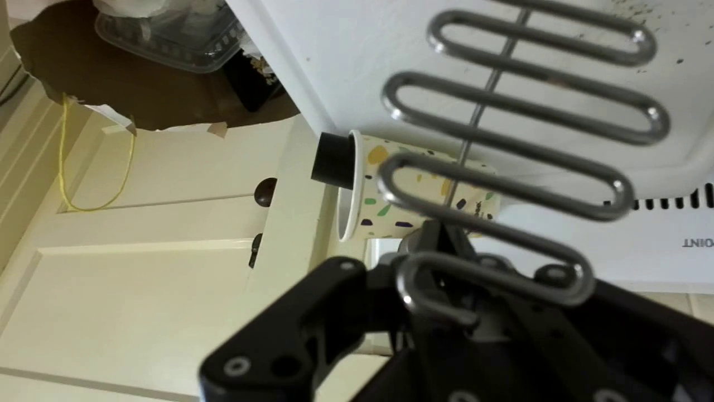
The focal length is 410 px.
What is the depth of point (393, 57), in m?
0.244
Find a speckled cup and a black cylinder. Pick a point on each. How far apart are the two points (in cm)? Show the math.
Speckled cup: at (370, 219), depth ≈ 27.7 cm
Black cylinder: at (333, 166), depth ≈ 29.6 cm
Offset in the image plane ≈ 4.6 cm
Depth offset = 29.6 − 27.7 = 1.9 cm
Straight-line distance = √(offset in the image plane² + depth offset²) = √(4.6² + 1.9²) = 5.0 cm
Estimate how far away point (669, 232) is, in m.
0.346
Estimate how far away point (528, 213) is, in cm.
39.3
